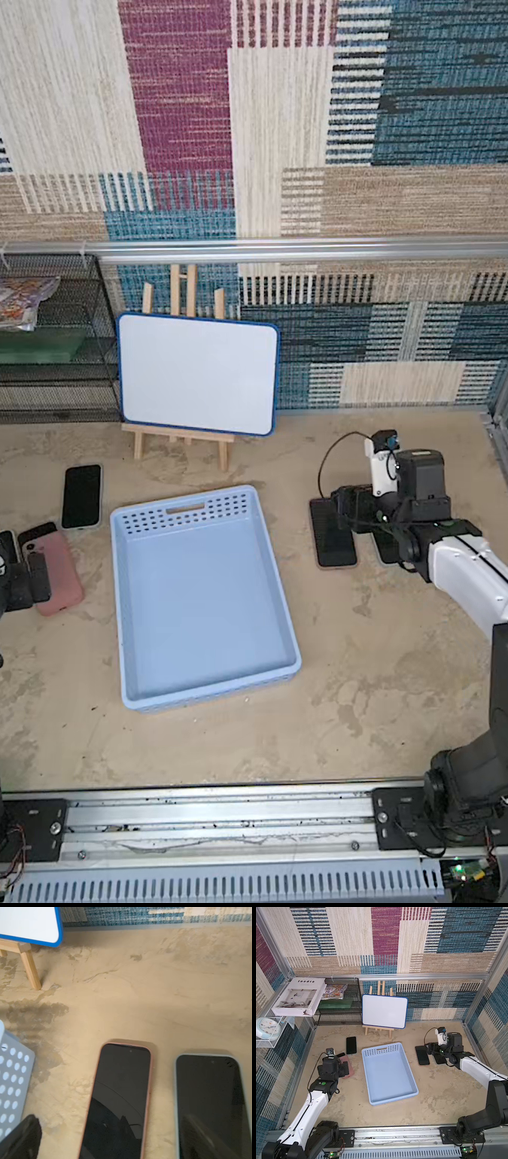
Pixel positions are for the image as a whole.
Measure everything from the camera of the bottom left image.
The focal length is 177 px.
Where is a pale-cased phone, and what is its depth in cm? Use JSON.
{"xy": [212, 1101], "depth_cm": 20.3}
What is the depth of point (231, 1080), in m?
0.207
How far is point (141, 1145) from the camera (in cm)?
20.2
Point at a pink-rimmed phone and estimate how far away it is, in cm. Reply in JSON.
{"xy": [117, 1110], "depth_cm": 22.1}
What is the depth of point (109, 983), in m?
0.317
